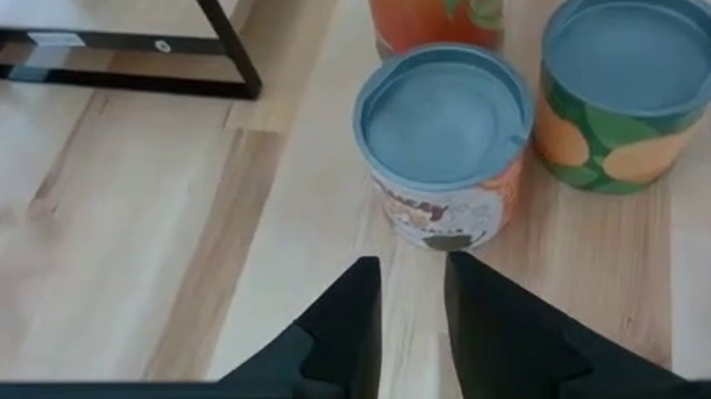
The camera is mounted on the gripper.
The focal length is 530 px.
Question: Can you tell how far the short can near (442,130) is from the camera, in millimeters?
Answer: The short can near (442,130) sits about 197 mm away.

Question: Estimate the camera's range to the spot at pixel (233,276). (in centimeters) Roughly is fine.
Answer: The camera is 24 cm from the spot at pixel (233,276).

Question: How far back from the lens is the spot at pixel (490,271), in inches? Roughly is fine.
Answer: The camera is 4 in from the spot at pixel (490,271).

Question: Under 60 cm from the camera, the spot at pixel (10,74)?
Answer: yes

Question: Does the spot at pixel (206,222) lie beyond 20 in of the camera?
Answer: no

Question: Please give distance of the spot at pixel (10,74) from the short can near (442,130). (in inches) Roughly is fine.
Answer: Straight line: 11 in.

